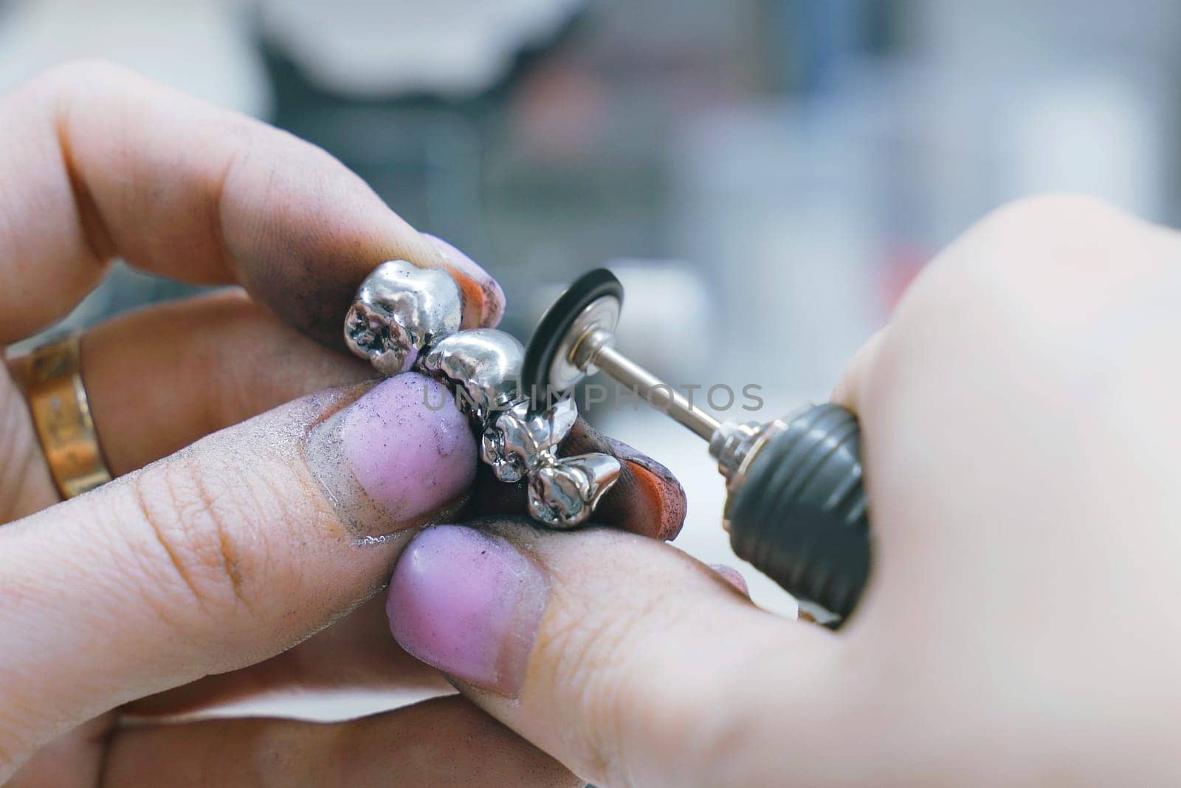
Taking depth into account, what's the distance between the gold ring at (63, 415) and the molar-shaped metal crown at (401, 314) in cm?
5.3 cm
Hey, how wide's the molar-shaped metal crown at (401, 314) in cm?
1.1 cm
